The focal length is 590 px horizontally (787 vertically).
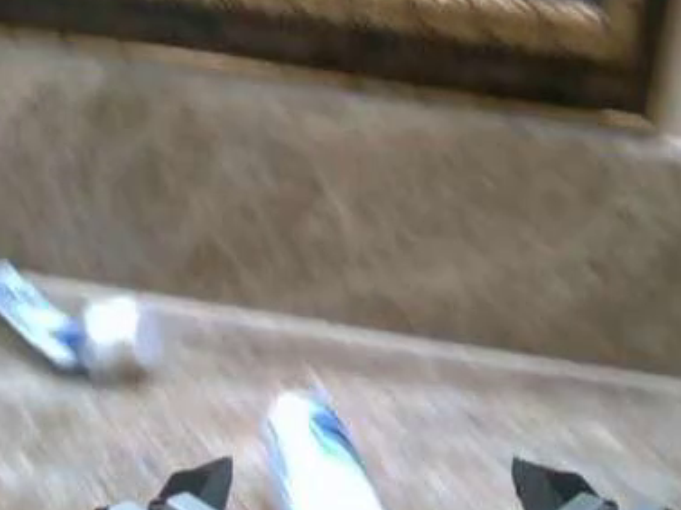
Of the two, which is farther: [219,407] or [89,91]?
[89,91]

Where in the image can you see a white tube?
(311, 456)

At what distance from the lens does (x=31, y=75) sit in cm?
38.9

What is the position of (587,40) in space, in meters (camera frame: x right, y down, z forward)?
(0.146, -0.095, 0.351)

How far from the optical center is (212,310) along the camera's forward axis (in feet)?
1.35

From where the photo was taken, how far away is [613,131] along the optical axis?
0.37 m

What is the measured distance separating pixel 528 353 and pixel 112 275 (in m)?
0.29

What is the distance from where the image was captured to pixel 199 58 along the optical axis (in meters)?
0.38

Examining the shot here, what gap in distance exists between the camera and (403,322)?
402 mm

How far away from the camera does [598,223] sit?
377 mm

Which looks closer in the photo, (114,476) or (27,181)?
(114,476)

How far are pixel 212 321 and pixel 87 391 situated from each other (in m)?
0.10

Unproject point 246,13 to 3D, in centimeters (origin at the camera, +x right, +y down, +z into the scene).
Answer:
(-5.7, -10.9, 36.1)

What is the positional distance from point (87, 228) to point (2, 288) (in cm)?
6.1

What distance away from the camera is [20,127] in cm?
39.7

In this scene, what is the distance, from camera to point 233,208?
39.6 cm

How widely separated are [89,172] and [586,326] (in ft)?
1.12

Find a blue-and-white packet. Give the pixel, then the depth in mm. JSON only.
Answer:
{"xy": [51, 317], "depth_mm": 365}

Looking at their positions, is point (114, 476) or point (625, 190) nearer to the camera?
point (114, 476)
